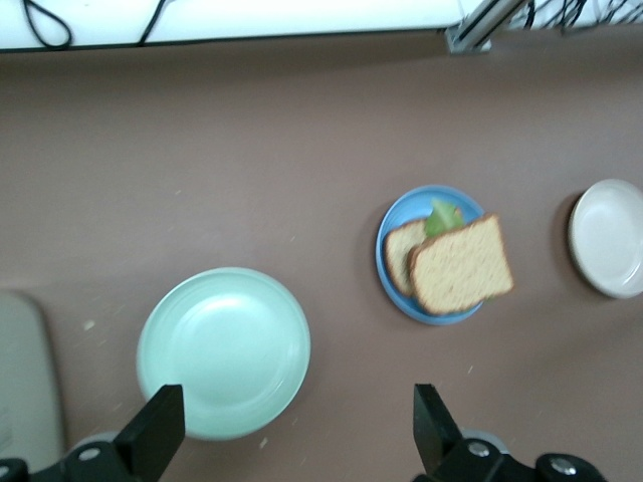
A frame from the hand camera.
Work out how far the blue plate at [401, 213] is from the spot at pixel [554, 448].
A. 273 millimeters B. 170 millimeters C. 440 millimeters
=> C
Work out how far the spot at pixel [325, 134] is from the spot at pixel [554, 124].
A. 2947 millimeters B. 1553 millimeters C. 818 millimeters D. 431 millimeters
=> D
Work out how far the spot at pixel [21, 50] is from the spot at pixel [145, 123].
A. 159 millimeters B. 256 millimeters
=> A
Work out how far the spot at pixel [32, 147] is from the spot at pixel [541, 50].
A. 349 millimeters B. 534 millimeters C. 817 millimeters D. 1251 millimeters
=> C
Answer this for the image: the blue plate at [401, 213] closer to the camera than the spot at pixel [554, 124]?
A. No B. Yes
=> B
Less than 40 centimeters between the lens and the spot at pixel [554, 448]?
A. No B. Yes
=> A
